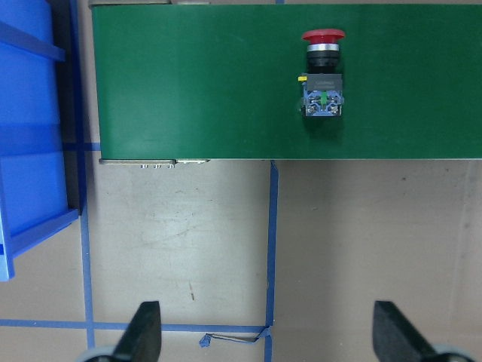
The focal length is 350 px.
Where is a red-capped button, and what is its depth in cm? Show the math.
Pixel: (320, 35)
Edge pixels: (302, 37), (344, 35)
Size in the image = √((344 - 302)² + (37 - 35)²) = 42 px
Physical size ≈ 3.9 cm
Depth = focal length · physical size / size in the image = 350 · 3.9 / 42 = 32.5 cm
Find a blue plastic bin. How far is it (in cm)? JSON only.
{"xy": [34, 209], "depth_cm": 36.5}
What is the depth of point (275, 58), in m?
0.344
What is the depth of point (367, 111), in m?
0.350
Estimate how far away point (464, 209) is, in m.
0.436
